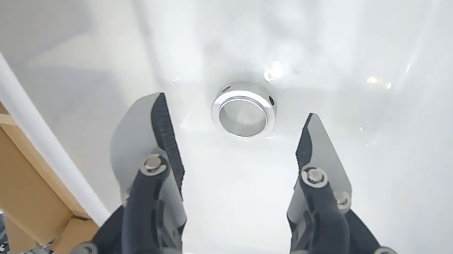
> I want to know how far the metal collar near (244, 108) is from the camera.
0.178 meters.
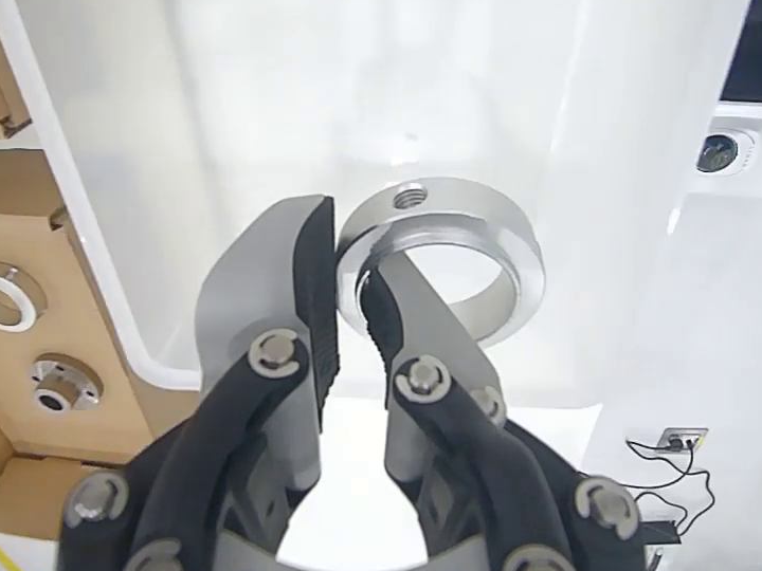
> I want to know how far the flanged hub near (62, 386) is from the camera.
0.365 meters.
